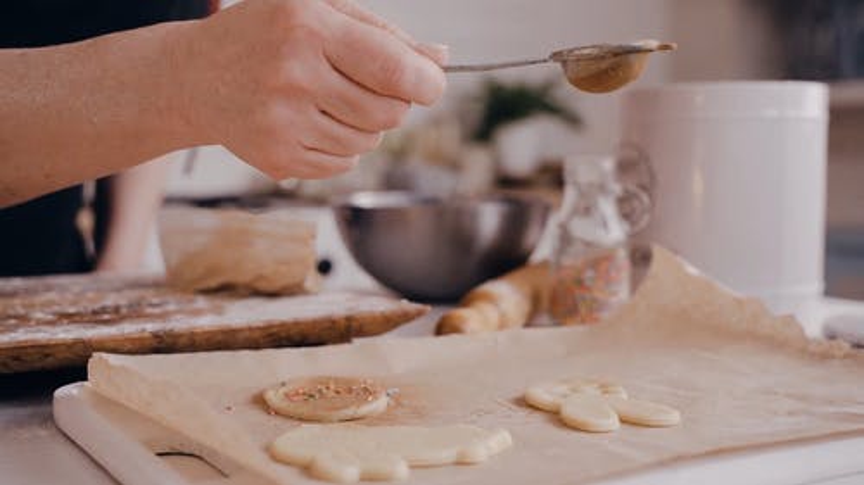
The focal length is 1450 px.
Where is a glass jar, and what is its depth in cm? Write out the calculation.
Pixel: (593, 242)
Endpoints: (581, 323), (607, 157)
Span in the image = sqrt((607 - 581)^2 + (323 - 157)^2) = 168 px
Actual span: about 13.4 cm
Depth = focal length * actual span / span in the image = 1450 * 13.4 / 168 = 115.7 cm
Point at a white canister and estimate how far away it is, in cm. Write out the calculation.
Pixel: (738, 180)
Endpoints: (685, 83), (802, 301)
Span in the image = sqrt((802 - 685)^2 + (301 - 83)^2) = 247 px
Actual span: about 19.8 cm
Depth = focal length * actual span / span in the image = 1450 * 19.8 / 247 = 116.2 cm
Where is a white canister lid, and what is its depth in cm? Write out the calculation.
Pixel: (728, 100)
Endpoints: (624, 102), (826, 99)
Span in the image = sqrt((826 - 624)^2 + (102 - 99)^2) = 202 px
Actual span: about 16.1 cm
Depth = focal length * actual span / span in the image = 1450 * 16.1 / 202 = 115.6 cm
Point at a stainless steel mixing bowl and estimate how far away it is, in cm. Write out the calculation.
Pixel: (438, 239)
Endpoints: (343, 239), (538, 239)
Span in the image = 538 - 343 = 195 px
Actual span: about 16.5 cm
Depth = focal length * actual span / span in the image = 1450 * 16.5 / 195 = 122.7 cm
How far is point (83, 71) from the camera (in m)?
0.957
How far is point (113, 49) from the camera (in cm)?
94.6
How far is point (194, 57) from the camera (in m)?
0.920
